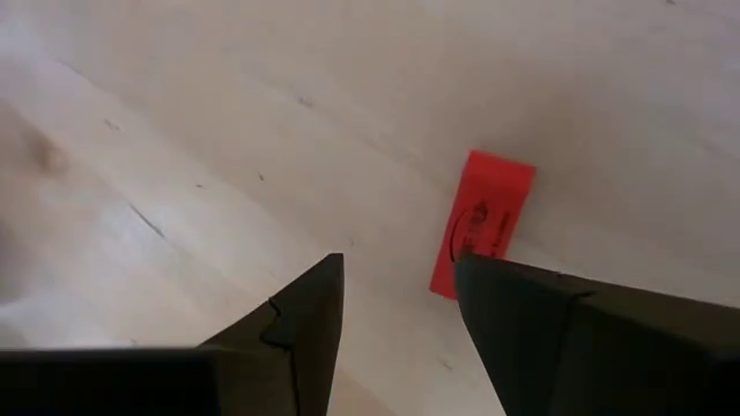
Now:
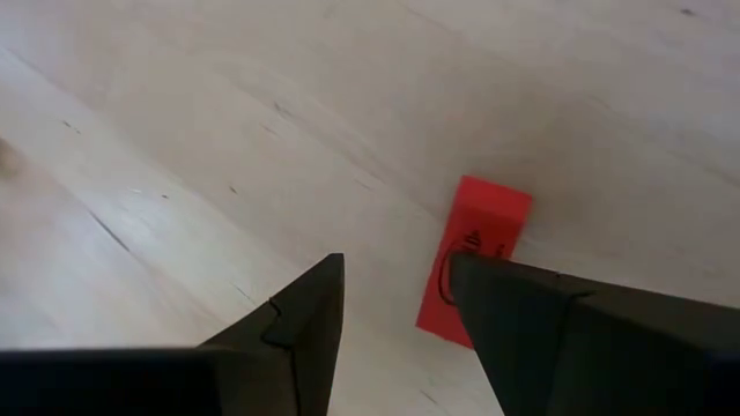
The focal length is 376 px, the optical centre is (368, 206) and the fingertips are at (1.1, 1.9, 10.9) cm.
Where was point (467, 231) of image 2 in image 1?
[475, 201]
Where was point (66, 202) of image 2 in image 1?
[107, 195]
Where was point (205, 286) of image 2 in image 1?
[235, 267]
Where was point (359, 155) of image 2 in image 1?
[375, 139]
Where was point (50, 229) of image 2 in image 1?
[89, 219]
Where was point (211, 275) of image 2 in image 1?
[240, 258]
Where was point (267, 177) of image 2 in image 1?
[294, 165]
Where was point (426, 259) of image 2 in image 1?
[435, 230]
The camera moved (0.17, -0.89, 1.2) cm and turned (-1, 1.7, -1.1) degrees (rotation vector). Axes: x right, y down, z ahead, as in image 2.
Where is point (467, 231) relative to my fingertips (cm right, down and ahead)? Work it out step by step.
In image 1: (475, 201)
Lens distortion: small
Corrected for the turn = (475, 201) rotated by (1, -1.7, 1.1) degrees = (463, 196)
Parallax in y = 196 - 231 = -35 px
Pixels from centre = 196 - 206 = -10 px
Depth = (focal length × move down - pixels from centre × move ahead) / parallax = (376 × (-0.89) - (-10) × 1.2) / (-35) = (-334.64 - (-12)) / (-35) = -322.64 / (-35) = 9.2 cm
Right of the camera = (x - centre x) × depth / focal length = (467 - 368) × 9.2 / 376 = 2.4 cm
Down from the camera = (y - centre y) × depth / focal length = (231 - 206) × 9.2 / 376 = 0.6 cm
From the fingertips = (right, down, depth) - fingertips = (2.4, 0.6, 9.2) - (1.1, 1.9, 10.9) = (1.3, -1.3, -1.7) cm
Between the fingers? maybe
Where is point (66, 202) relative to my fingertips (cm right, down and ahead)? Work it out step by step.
In image 1: (107, 195)
Lens distortion: small
Corrected for the turn = (107, 195) rotated by (1, -1.7, 1.1) degrees = (90, 183)
Parallax in x = 90 - 66 = 24 px
Pixels from centre = 90 - 368 = -278 px
Depth = (focal length × move right - pixels from centre × move ahead) / parallax = (376 × 0.17 - (-278) × 1.2) / 24 = (63.92 - (-333.6)) / 24 = 397.52 / 24 = 16.6 cm
Right of the camera ≈ -13.5 cm
Down from the camera ≈ -0.2 cm
From the fingertips = (right, down, depth) - fingertips = (-13.5, -0.2, 16.6) - (1.1, 1.9, 10.9) = (-14.6, -2.1, 5.7) cm
Between the fingers? no
